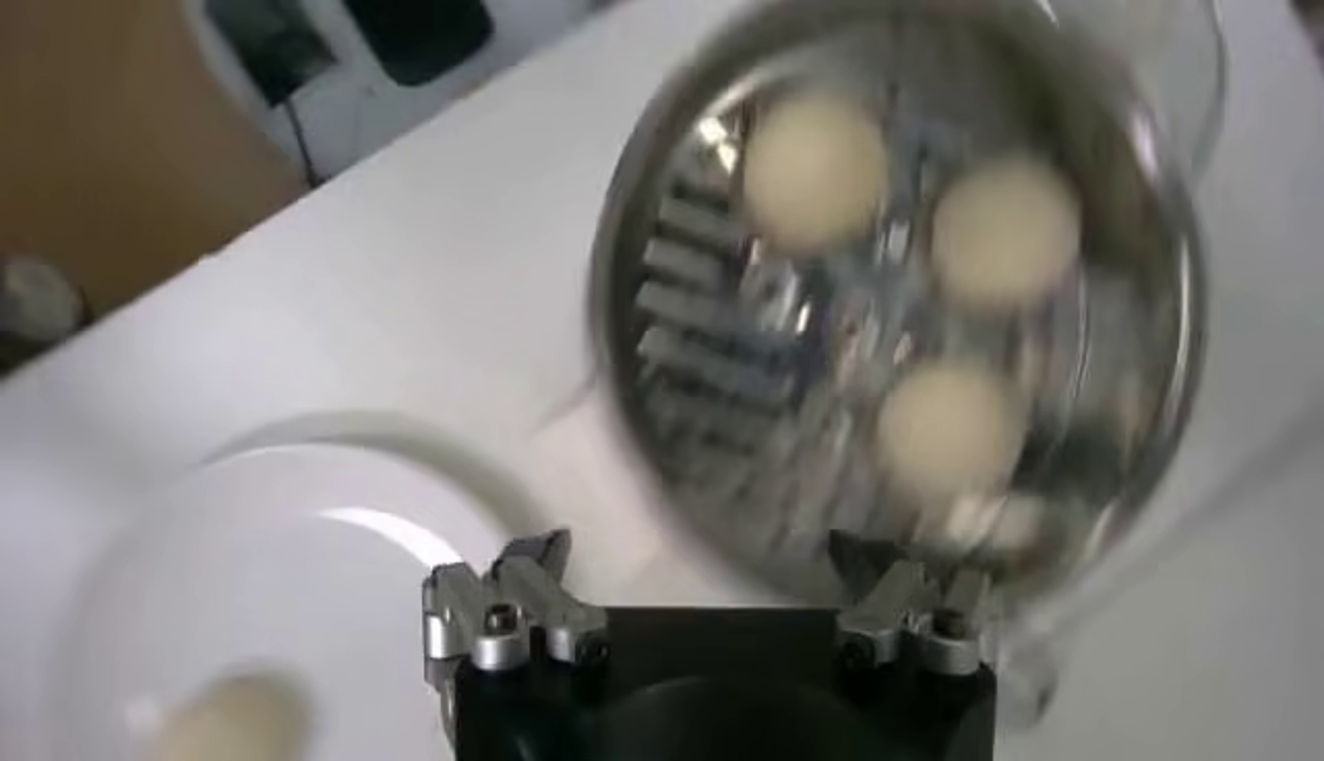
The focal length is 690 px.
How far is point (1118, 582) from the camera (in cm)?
54.8
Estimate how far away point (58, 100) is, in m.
1.12
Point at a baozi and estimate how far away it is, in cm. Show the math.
Pixel: (818, 172)
Edges: (815, 89), (815, 251)
Size in pixels = 251 - 89 = 162 px
True size ≈ 8.1 cm
Depth = focal length × true size / size in pixels = 690 × 8.1 / 162 = 34.5 cm
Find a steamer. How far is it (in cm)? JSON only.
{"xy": [663, 373], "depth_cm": 35.0}
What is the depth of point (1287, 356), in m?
0.58
